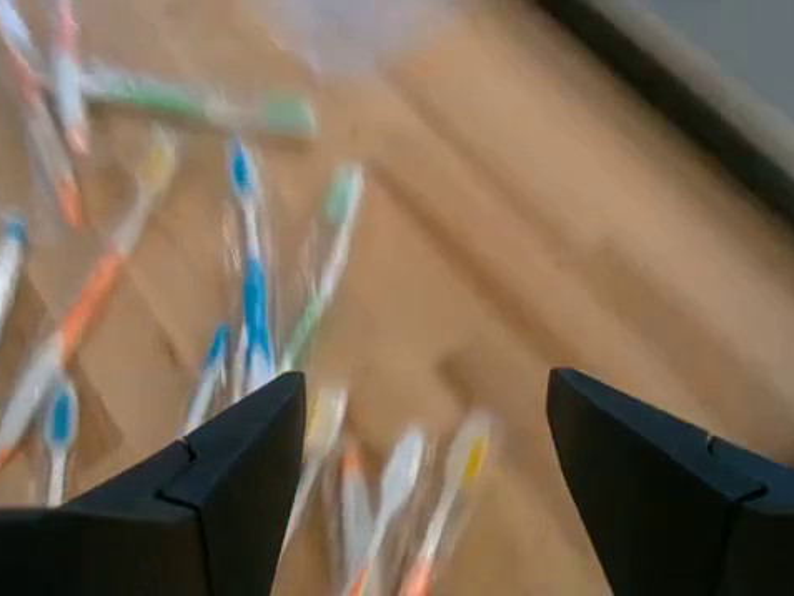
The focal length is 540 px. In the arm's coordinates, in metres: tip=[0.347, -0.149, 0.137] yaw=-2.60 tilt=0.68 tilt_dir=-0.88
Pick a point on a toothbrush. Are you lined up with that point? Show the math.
Toothbrush: pixel (50, 357)
Spot straight below the gripper: (447, 433)
Error right in the picture ≈ -0.194 m
Error up in the picture ≈ 0.036 m
Picture right, in the arm's axes = (cos(yaw), sin(yaw)) = (cos(-2.60), sin(-2.60)) = (-0.857, -0.516)
Picture up, in the arm's axes = (-sin(yaw), cos(yaw)) = (0.516, -0.857)
Move = error right × picture right + error up × picture up = -0.194 × (-0.857, -0.516) + 0.036 × (0.516, -0.857) = (0.185, 0.069) m
Target = tip + move = (0.347, -0.149) + (0.185, 0.069) = (0.532, -0.080) m
Distance to move = √(0.185² + 0.069²) = 0.197 m
Lined up (within 0.02 m)? 0.197 ≥ 0.02, so no
